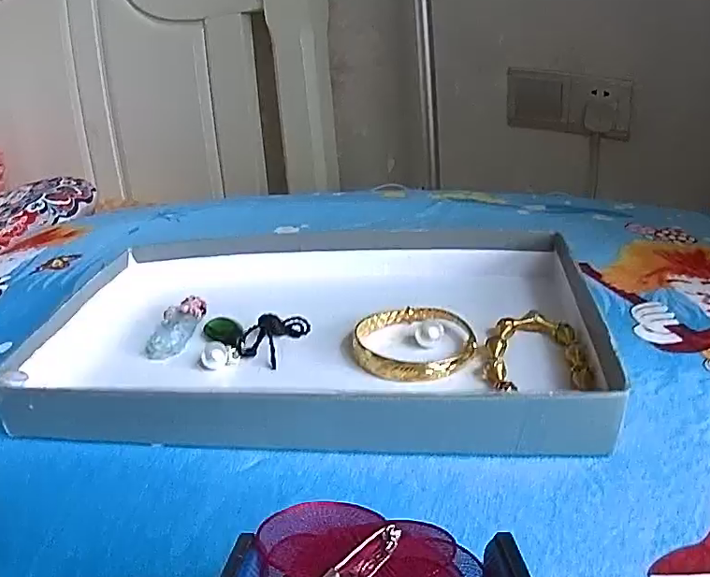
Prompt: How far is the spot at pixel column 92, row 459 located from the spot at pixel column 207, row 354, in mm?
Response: 80 mm.

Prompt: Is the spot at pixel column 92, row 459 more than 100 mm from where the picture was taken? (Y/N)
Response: Y.

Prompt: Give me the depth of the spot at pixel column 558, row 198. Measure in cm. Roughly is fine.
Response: 52 cm.

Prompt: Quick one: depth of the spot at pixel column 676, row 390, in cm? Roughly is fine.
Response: 25 cm.

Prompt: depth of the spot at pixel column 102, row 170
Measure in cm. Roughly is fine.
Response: 108 cm.

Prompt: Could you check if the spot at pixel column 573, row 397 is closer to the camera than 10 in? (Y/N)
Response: Y.

